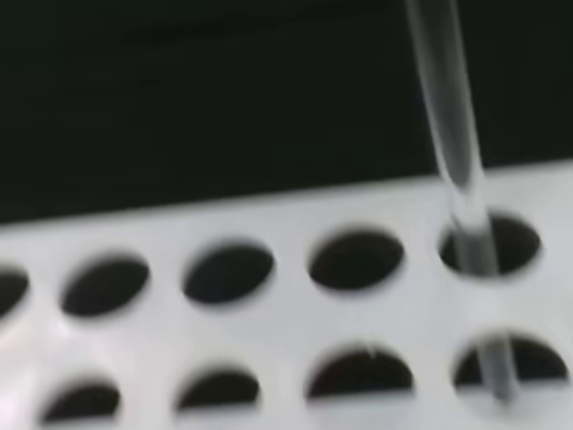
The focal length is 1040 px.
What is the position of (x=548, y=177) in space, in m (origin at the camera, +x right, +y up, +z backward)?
(0.058, 0.008, -0.229)

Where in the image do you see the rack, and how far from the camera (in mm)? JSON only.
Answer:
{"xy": [293, 342], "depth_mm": 212}

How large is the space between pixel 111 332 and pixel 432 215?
74mm

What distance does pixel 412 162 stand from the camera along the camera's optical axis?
0.371 metres

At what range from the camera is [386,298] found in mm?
215

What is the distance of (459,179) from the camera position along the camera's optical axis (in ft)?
0.631

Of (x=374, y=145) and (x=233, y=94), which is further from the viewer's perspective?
(x=233, y=94)

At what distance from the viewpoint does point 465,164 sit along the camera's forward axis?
18.9cm

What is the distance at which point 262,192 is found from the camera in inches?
14.78

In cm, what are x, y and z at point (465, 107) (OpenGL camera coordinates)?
(3.1, 1.9, -17.9)

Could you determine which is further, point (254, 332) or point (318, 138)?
point (318, 138)

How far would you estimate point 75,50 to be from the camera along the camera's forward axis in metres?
0.464

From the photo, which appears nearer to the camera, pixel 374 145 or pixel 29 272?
pixel 29 272

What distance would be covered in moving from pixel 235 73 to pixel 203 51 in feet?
0.081

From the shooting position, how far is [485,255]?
8.21 inches

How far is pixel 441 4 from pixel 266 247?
0.288ft

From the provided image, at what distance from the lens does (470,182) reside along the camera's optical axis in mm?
194

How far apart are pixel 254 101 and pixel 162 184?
5.4 centimetres
